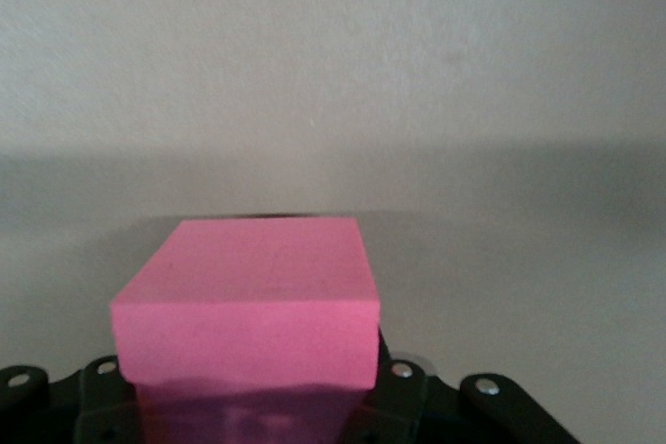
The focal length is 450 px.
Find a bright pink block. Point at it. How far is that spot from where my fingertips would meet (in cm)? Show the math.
Where the fingertips would meet: at (268, 340), depth: about 16.4 cm
Bright pink block: at (245, 304), depth: about 9.8 cm
Forward = object depth - fingertip depth = 9.8 - 16.4 = -6.6 cm
Right of the fingertips: about -0.1 cm
Down from the fingertips: about -3.3 cm
Distance = sqrt(forward^2 + right^2 + down^2) = sqrt((-6.6)^2 + (-0.1)^2 + (-3.3)^2) = 7.4 cm
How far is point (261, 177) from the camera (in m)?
0.185
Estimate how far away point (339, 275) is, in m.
0.112
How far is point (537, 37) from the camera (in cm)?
18.4
